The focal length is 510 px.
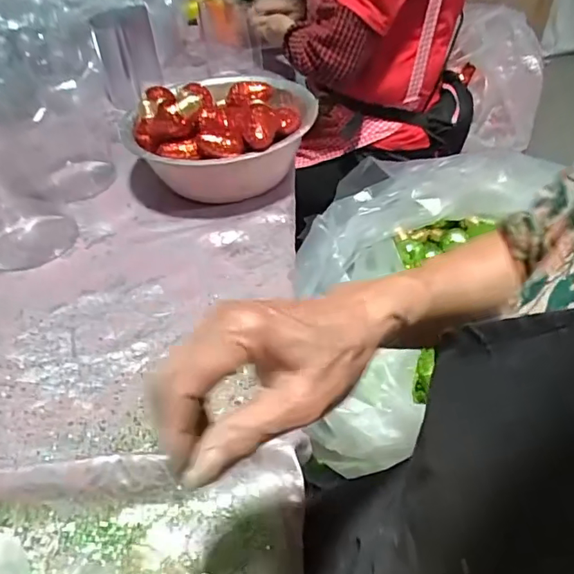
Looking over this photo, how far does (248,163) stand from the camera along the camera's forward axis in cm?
67.5

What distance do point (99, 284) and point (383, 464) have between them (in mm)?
414

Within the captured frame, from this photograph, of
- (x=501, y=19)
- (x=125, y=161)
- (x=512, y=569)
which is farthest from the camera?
(x=501, y=19)

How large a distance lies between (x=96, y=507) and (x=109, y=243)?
382 mm

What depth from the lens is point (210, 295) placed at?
2.030 feet

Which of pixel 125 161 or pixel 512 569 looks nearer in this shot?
pixel 512 569

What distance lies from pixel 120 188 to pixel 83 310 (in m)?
0.281

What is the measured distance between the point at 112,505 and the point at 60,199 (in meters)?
0.538

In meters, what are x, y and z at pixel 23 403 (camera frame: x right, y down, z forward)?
(-0.273, 0.120, 0.528)

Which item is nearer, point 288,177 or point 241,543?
point 241,543

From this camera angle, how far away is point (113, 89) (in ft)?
3.516

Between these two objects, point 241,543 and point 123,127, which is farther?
point 123,127

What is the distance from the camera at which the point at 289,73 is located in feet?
3.676

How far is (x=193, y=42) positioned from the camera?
4.284ft

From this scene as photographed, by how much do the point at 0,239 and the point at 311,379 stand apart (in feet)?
2.221

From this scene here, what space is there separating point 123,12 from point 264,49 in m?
0.321

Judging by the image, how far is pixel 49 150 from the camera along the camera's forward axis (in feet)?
2.884

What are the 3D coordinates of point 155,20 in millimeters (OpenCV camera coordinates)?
(-302, -612, 1168)

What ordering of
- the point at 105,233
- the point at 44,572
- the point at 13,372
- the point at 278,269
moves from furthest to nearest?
the point at 105,233 > the point at 278,269 > the point at 13,372 > the point at 44,572

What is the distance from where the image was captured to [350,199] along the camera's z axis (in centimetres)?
92.9

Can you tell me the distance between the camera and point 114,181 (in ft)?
2.775

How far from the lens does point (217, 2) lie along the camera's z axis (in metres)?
1.247

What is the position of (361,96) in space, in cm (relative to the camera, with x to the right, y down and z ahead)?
(13.5, -34.6, 92.3)
